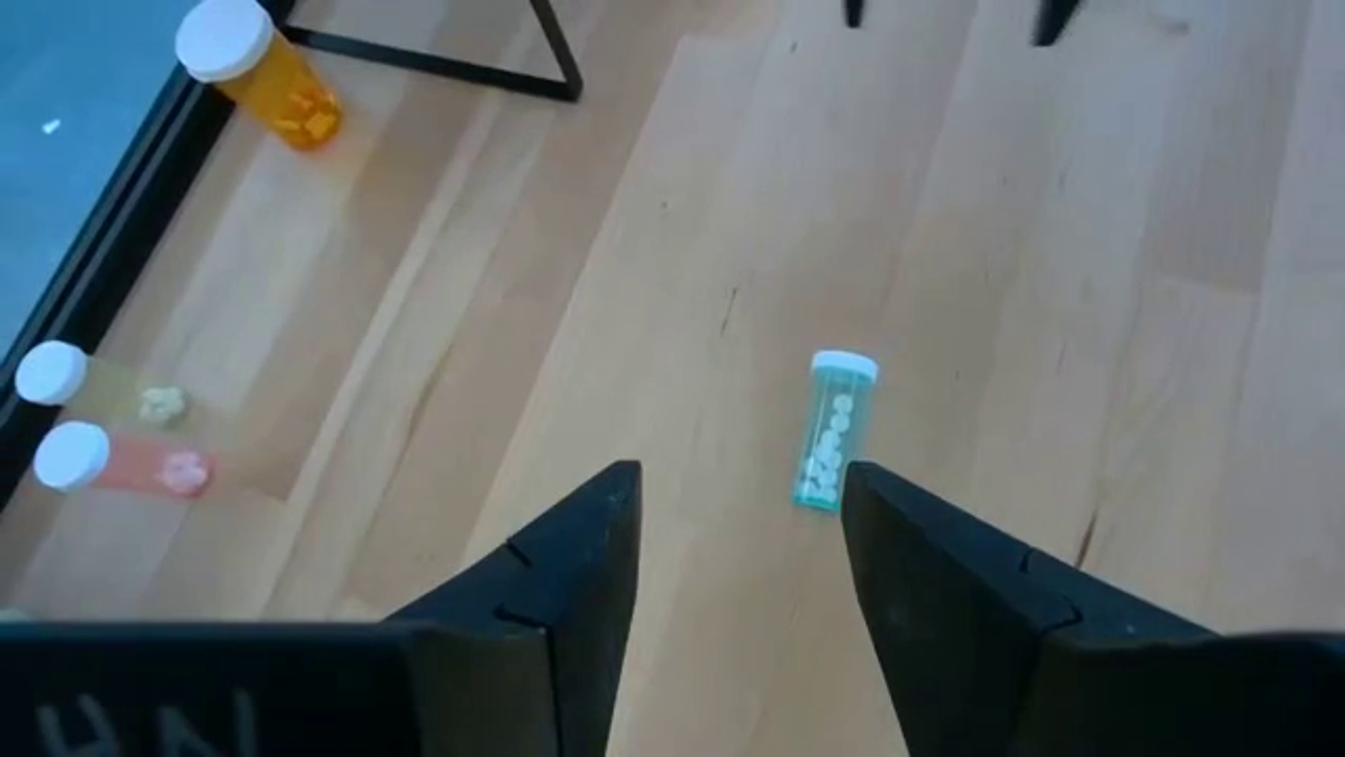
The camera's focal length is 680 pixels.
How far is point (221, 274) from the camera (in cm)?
36.3
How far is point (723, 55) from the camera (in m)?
0.353
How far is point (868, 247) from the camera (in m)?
0.309
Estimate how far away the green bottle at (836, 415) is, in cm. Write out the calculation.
Physical span ≈ 6.6 cm
Edge pixels: (822, 510), (847, 352)
Span in the image = √((847 − 822)² + (510 − 352)²) = 160 px
Depth = focal length × physical span / span in the image = 680 × 6.6 / 160 = 28.1 cm
